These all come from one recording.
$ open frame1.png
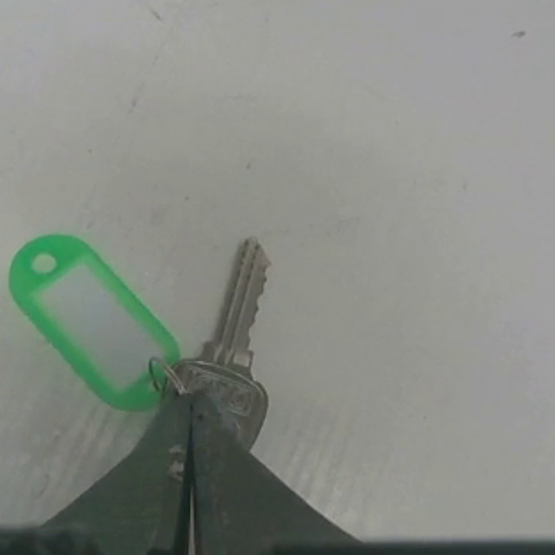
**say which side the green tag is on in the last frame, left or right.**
Left

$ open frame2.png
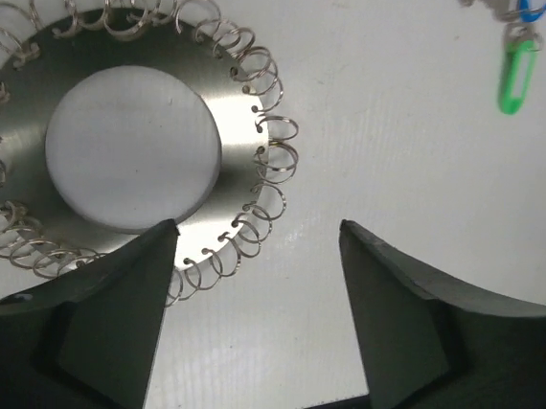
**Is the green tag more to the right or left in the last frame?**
Right

